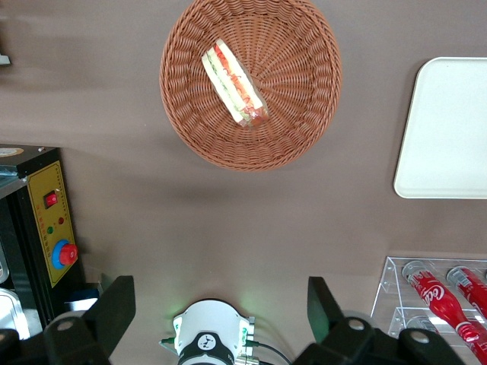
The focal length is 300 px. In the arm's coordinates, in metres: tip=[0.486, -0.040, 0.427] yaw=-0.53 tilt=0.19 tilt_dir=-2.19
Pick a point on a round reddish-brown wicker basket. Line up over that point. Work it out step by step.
Round reddish-brown wicker basket: at (297, 114)
Where the gripper would land: (240, 136)
Error right in the image ~ 0.103 m
Error up in the image ~ 0.040 m
Image right, in the arm's axes = (cos(yaw), sin(yaw)) = (cos(-0.53), sin(-0.53)) = (0.863, -0.506)
Image up, in the arm's axes = (-sin(yaw), cos(yaw)) = (0.506, 0.863)
Move = error right * image right + error up * image up = 0.103 * (0.863, -0.506) + 0.040 * (0.506, 0.863) = (0.109, -0.018) m
Goal = tip + move = (0.486, -0.040) + (0.109, -0.018) = (0.595, -0.058) m
Distance to move = sqrt(0.109**2 + (-0.018)**2) = 0.110 m
Lined up to begin with (within 0.02 m)? 0.110 >= 0.02, so no
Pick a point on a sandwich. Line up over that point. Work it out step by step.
Sandwich: at (234, 84)
Where the gripper would land: (240, 136)
Error right in the image ~ -0.005 m
Error up in the image ~ 0.094 m
Image right, in the arm's axes = (cos(yaw), sin(yaw)) = (cos(-0.53), sin(-0.53)) = (0.863, -0.506)
Image up, in the arm's axes = (-sin(yaw), cos(yaw)) = (0.506, 0.863)
Move = error right * image right + error up * image up = -0.005 * (0.863, -0.506) + 0.094 * (0.506, 0.863) = (0.043, 0.084) m
Goal = tip + move = (0.486, -0.040) + (0.043, 0.084) = (0.529, 0.044) m
Distance to move = sqrt(0.043**2 + 0.084**2) = 0.094 m
Lined up to begin with (within 0.02 m)? 0.094 >= 0.02, so no
